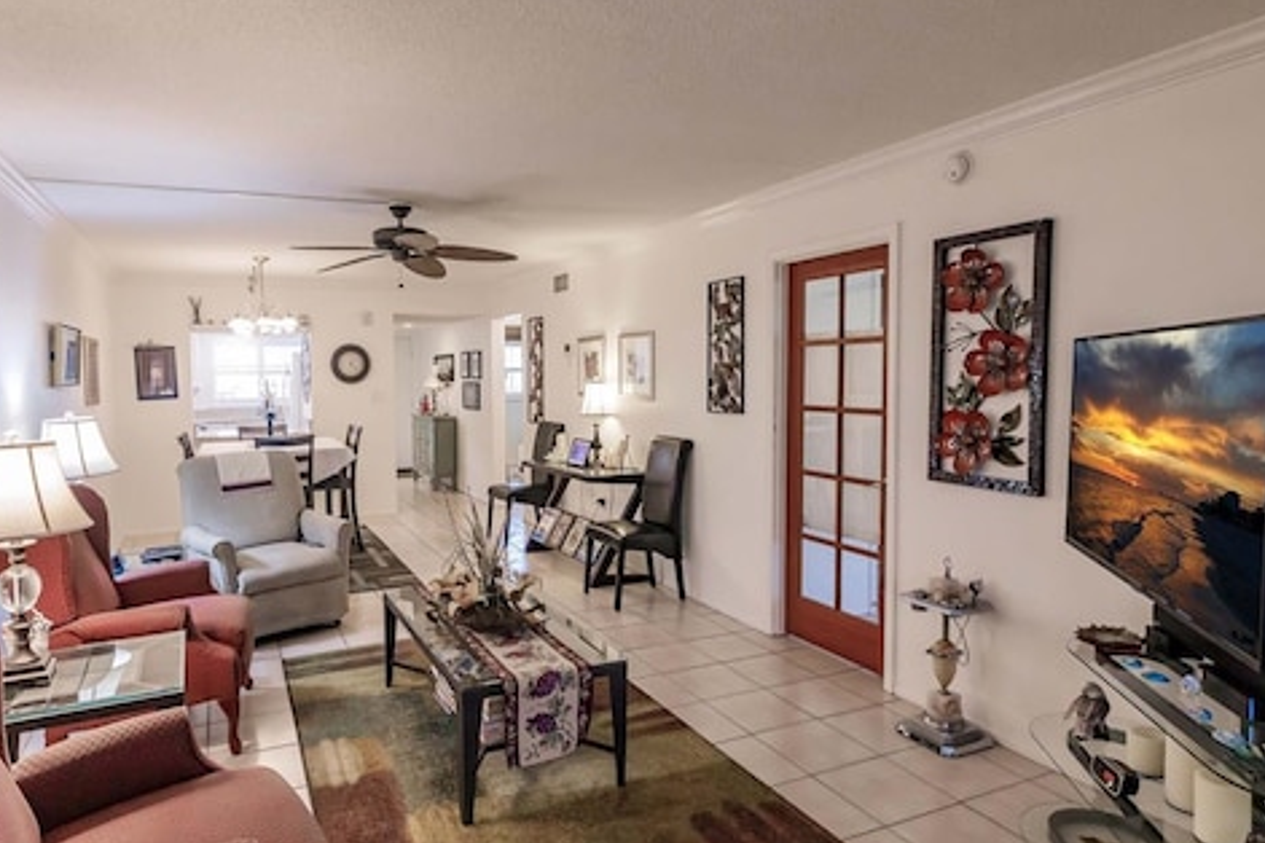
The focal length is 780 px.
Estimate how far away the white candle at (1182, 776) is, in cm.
186.6
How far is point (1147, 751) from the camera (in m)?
1.984
